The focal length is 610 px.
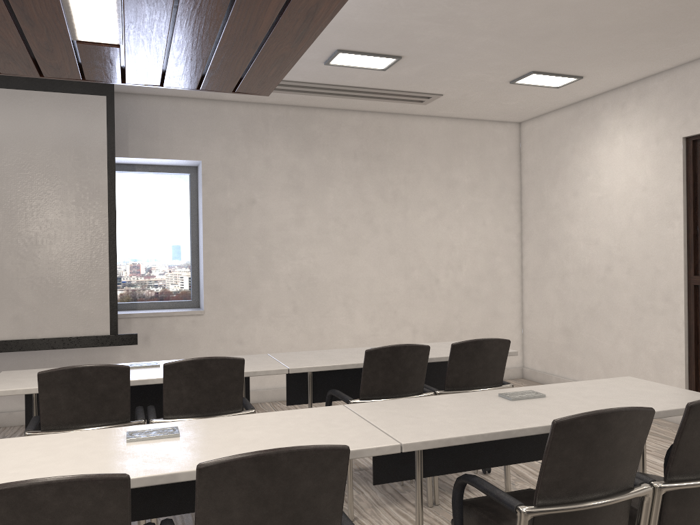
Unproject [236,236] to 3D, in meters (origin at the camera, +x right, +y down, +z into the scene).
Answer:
(-1.09, -0.26, 5.86)

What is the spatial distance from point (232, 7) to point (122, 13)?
50 cm

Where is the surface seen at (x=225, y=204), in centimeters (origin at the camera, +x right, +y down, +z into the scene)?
(-120, -56, 582)

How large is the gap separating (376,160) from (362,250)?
3.13ft

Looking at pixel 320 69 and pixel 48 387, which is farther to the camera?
pixel 320 69

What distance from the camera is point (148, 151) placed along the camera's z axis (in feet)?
18.3

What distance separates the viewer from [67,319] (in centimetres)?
478

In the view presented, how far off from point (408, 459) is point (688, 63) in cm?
415

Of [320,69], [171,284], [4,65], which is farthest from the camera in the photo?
[171,284]

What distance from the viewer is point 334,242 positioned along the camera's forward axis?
20.3 feet

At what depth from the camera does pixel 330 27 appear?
402cm

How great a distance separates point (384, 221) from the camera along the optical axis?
6.39 m

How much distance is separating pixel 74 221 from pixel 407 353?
307 cm

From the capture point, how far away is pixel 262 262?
19.5 ft

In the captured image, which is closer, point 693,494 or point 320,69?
point 693,494

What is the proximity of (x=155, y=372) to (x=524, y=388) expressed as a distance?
193 cm

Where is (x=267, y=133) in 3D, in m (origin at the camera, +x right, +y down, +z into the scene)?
(-0.81, -1.27, 5.96)

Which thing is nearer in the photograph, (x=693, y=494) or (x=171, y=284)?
(x=693, y=494)

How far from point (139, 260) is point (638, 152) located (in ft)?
15.6

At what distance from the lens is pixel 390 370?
10.5 feet

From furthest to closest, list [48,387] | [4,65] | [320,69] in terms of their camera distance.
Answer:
[320,69] > [4,65] > [48,387]

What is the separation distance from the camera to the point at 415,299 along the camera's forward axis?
651 centimetres

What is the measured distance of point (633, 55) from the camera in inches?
184
